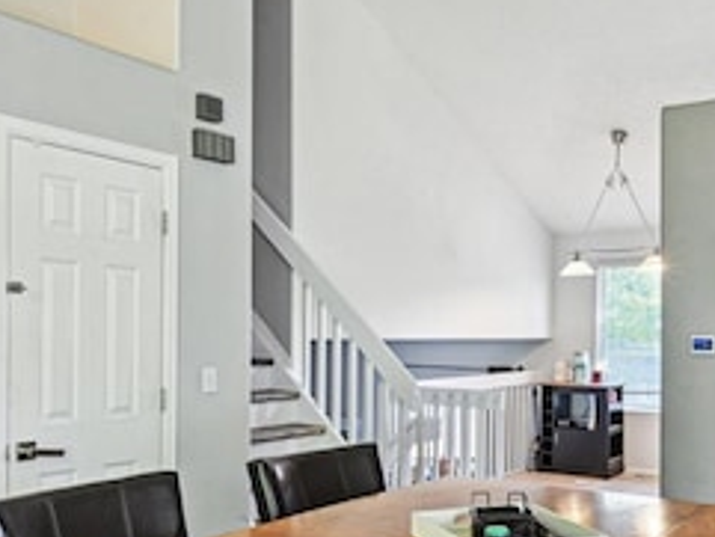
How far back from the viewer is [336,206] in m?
5.68

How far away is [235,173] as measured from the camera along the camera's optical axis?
3916 millimetres

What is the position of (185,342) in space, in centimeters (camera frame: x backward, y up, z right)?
(-364, -33, -70)

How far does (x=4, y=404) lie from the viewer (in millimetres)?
3049

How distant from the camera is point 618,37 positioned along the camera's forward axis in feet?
16.8

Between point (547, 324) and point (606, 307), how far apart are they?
664 mm

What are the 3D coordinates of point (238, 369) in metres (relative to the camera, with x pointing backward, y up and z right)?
(-3.85, -0.48, -0.51)

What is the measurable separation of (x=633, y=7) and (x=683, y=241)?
1.83m

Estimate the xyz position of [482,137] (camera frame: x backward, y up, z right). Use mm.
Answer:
(-6964, 1087, 1105)

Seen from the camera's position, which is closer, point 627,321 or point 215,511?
point 215,511

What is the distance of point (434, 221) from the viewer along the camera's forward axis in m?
6.54

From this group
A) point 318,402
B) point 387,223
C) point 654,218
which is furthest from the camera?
point 654,218

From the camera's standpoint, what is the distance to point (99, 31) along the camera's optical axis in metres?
4.10

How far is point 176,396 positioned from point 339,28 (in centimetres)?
317

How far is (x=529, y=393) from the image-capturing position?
7.36 m

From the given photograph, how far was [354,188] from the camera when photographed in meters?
5.85

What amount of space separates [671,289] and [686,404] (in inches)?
21.9

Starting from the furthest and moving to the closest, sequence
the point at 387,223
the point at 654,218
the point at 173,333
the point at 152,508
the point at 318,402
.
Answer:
the point at 654,218
the point at 387,223
the point at 318,402
the point at 173,333
the point at 152,508

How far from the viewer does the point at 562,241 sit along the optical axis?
27.9 ft

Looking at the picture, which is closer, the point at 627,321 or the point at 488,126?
the point at 488,126

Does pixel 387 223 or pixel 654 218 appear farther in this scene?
pixel 654 218

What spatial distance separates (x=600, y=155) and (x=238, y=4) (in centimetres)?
365

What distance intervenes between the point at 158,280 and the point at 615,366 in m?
6.04
